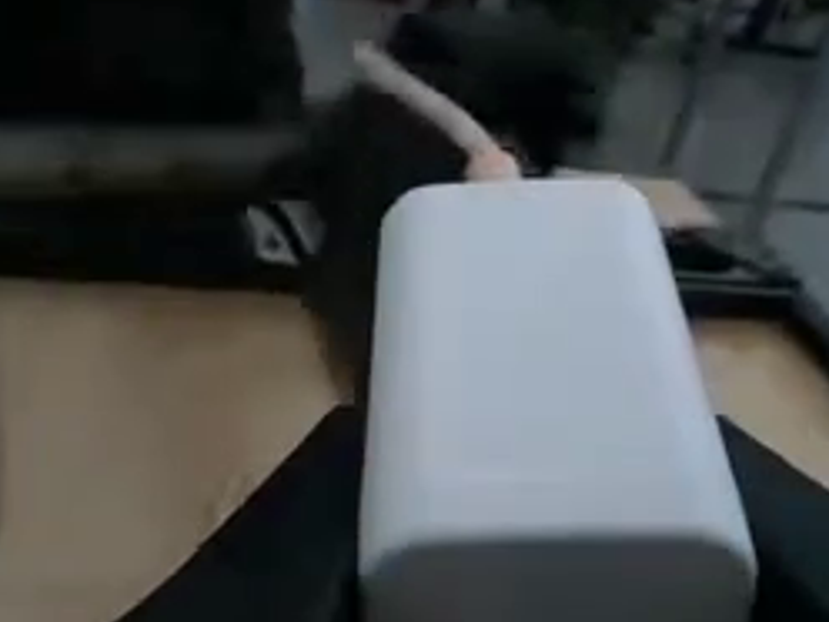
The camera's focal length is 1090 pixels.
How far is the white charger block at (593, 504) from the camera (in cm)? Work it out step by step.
Physical size ≈ 2.7 cm
Opposite edges: (364, 513), (738, 499)
Apparent size = sqrt((738 - 364)^2 + (513 - 499)^2) = 374 px
Depth = focal length * physical size / apparent size = 1090 * 2.7 / 374 = 7.9 cm
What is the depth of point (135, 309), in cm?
52.4
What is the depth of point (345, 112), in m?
0.221
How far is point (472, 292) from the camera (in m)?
0.096
